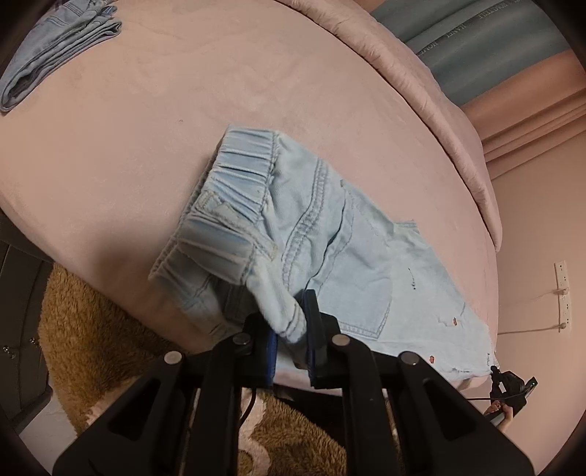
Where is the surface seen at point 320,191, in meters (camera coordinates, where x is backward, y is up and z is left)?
(-0.162, 0.035, -0.019)

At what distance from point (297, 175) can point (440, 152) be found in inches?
24.17

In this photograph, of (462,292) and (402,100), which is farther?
(402,100)

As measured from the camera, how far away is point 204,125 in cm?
17.0

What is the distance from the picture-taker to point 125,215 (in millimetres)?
121

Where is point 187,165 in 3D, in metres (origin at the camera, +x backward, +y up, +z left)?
(-0.154, 0.058, 0.083)

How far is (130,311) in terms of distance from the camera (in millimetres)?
110

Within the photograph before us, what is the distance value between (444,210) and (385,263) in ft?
1.006

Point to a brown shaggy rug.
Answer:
(95, 329)

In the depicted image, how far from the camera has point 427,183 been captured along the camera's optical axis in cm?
39.0

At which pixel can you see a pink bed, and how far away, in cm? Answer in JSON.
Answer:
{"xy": [182, 121], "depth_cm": 16.0}

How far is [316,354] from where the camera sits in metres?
0.074

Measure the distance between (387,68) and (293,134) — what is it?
499mm

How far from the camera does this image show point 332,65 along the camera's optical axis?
337 millimetres

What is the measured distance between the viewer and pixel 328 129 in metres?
0.259

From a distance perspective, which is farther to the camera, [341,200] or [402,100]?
[402,100]

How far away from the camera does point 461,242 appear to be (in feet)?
1.424

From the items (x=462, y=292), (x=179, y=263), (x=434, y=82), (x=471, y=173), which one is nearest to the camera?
(x=179, y=263)

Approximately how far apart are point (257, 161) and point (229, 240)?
55 millimetres
